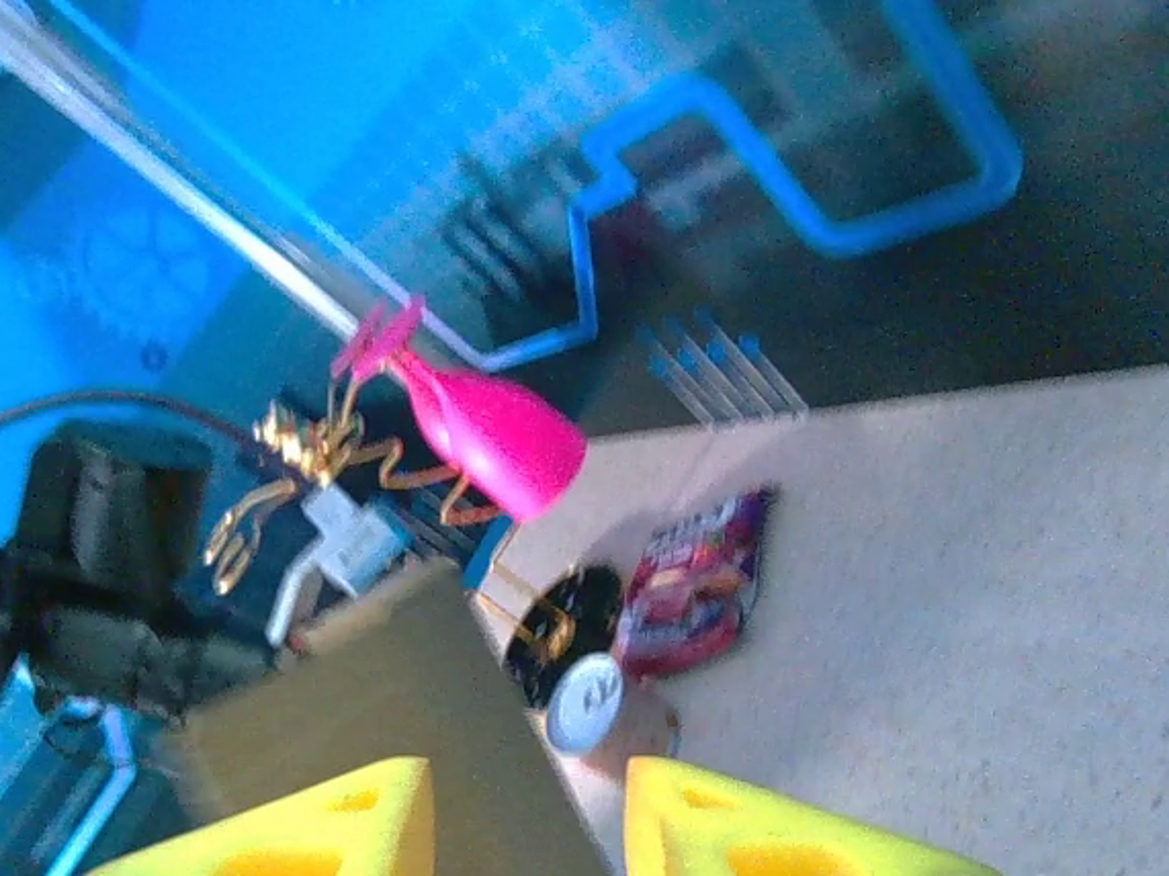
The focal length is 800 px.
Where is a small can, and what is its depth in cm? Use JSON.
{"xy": [607, 717], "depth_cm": 54.4}
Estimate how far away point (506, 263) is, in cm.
71.7
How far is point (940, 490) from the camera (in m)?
0.52
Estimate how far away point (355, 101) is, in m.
0.63
